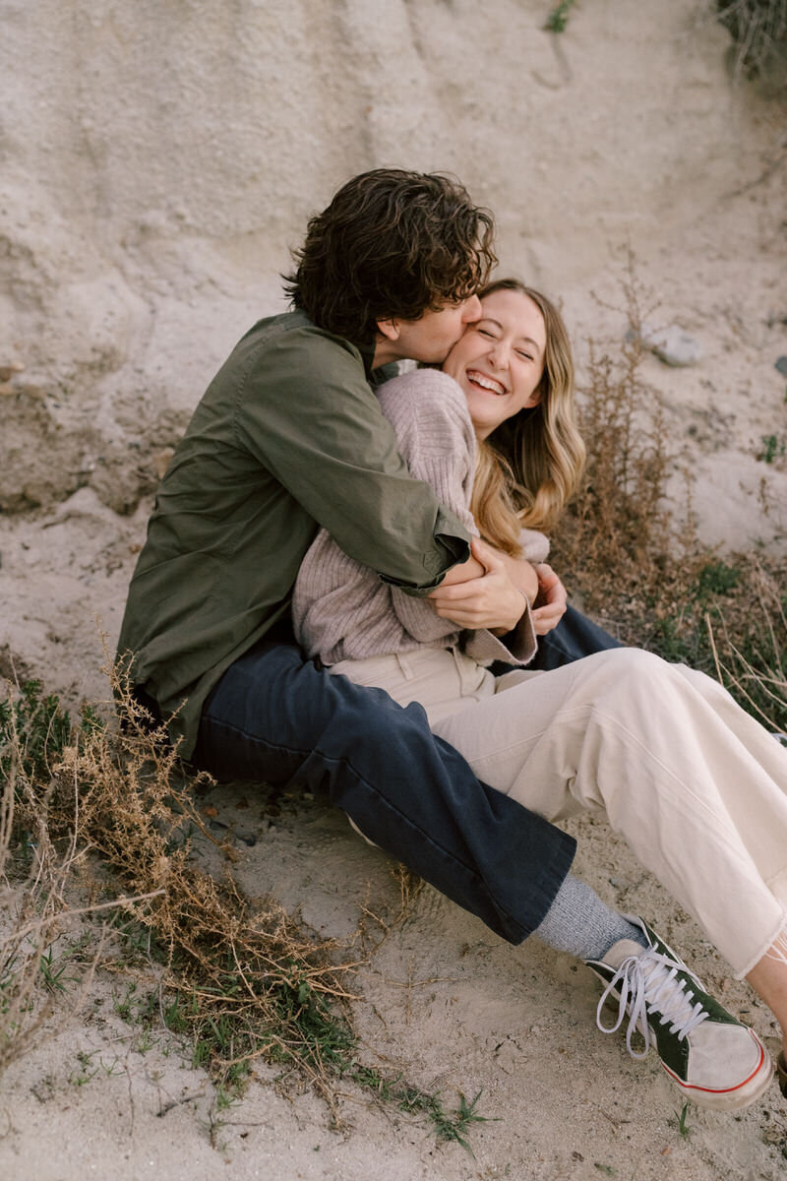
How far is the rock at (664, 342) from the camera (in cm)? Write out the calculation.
Edges: (632, 328), (694, 364)
Physical span ≈ 33.9 cm
Apparent span = √((694 − 632)² + (364 − 328)²) = 72 px
Focal length ≈ 980 px
Depth = focal length × physical span ÷ apparent span = 980 × 33.9 ÷ 72 = 461.4 cm
